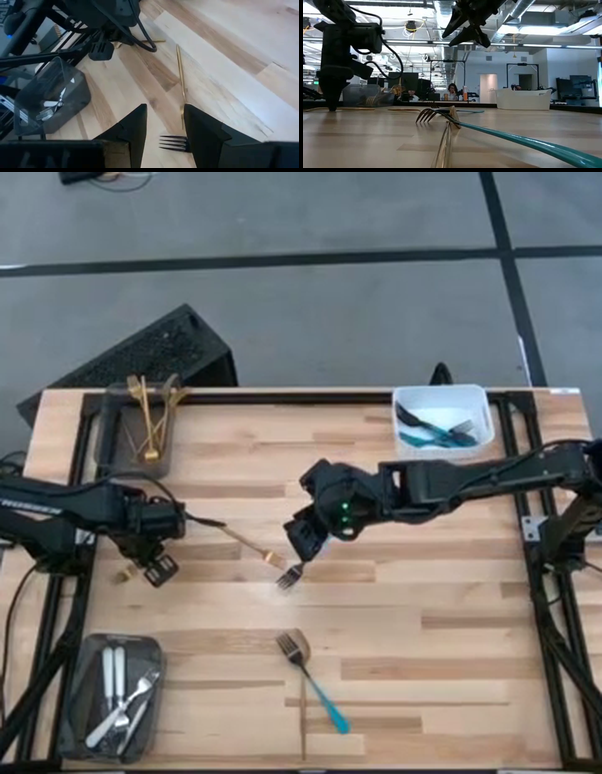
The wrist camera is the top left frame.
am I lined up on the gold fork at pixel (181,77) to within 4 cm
no
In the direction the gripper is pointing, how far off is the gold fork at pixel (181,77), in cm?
approx. 20.2 cm
